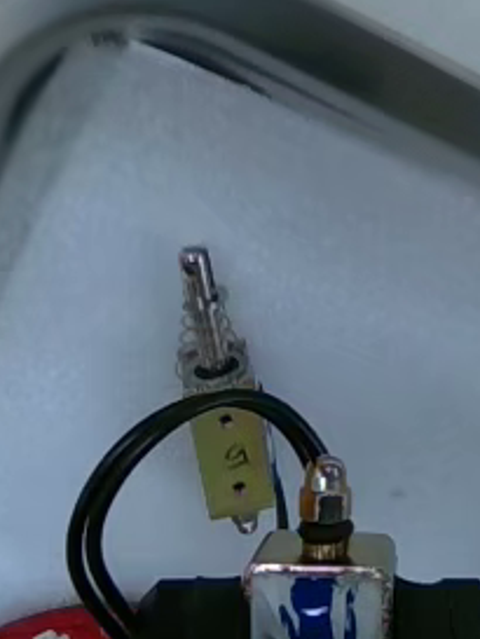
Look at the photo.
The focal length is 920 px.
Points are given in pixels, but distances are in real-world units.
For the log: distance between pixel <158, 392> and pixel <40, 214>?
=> It comes to 4.4 cm.
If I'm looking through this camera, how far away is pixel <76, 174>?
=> 16.8 cm or so.
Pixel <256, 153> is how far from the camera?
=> Roughly 17.0 cm from the viewpoint.
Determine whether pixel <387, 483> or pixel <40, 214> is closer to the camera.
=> The nearer one is pixel <40, 214>.
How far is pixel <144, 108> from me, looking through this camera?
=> Depth: 16.3 cm.
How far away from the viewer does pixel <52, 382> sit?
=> The depth is 18.6 cm.
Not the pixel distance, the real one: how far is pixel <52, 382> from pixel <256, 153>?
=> Roughly 6.0 cm.
